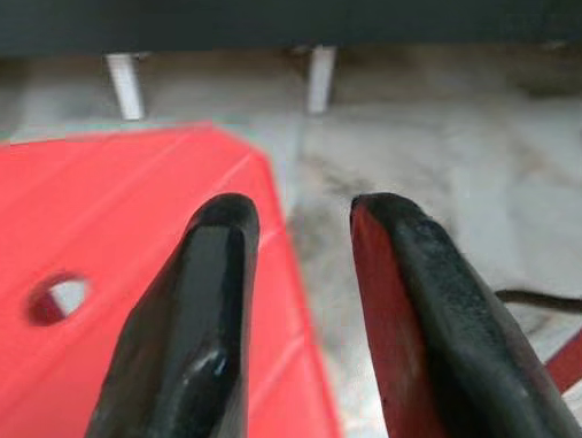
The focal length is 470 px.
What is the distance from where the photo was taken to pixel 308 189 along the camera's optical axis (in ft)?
2.919

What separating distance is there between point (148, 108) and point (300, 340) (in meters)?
0.887

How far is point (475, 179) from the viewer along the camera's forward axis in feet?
3.053

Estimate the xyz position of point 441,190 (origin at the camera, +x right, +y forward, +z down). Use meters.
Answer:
(0.292, 0.909, -0.056)

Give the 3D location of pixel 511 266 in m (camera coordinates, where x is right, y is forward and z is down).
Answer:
(0.391, 0.828, 0.084)

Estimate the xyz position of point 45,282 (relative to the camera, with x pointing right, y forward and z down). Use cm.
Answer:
(-12.1, 22.4, 3.1)

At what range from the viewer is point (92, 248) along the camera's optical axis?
24.3 cm

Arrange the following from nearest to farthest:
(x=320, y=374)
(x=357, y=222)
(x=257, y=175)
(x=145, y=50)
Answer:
(x=357, y=222), (x=320, y=374), (x=257, y=175), (x=145, y=50)

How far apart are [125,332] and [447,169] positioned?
3.108 ft

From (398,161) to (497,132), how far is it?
25.7 centimetres

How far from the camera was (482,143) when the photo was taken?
99.2 centimetres

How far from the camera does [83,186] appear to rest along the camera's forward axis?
27.8cm

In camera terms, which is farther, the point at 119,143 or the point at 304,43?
the point at 304,43

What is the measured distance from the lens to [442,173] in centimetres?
93.4

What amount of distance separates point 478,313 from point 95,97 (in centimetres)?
110.6

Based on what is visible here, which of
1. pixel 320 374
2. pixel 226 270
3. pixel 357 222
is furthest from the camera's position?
pixel 320 374

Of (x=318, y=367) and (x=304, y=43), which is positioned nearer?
(x=318, y=367)

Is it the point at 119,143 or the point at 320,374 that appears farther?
the point at 119,143

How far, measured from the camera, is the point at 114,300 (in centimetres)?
22.1

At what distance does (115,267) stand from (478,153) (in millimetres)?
896

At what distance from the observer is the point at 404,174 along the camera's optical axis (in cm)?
92.5

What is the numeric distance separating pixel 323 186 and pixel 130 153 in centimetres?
61.1

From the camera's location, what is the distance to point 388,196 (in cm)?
8.7
